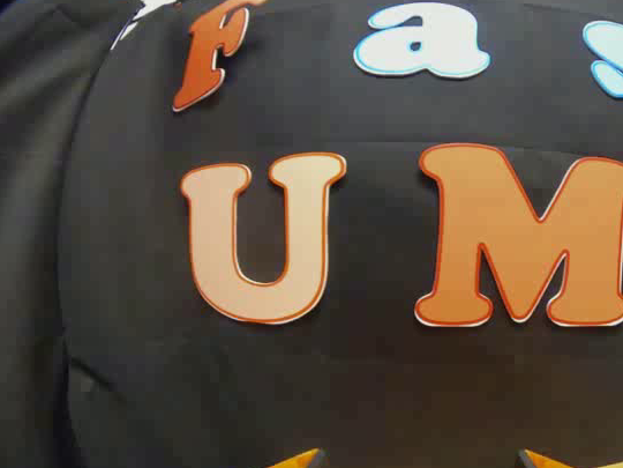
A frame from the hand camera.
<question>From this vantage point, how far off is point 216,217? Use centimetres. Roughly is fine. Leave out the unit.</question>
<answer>71</answer>
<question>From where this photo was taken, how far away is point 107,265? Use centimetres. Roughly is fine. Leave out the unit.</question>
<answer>70</answer>
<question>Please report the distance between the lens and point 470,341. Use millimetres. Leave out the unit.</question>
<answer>540</answer>
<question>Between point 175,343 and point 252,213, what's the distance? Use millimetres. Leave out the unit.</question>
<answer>339</answer>
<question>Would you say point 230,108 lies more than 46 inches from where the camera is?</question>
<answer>No.</answer>
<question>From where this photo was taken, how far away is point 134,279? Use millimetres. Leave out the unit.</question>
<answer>714</answer>
